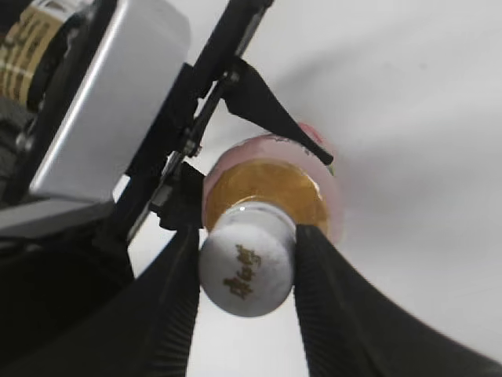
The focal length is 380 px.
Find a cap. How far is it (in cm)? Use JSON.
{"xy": [246, 259], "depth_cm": 11.4}
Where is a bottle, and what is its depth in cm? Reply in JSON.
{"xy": [267, 186], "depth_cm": 15.9}
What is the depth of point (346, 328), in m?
0.068
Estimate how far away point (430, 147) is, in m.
0.317
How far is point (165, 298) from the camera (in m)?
0.079
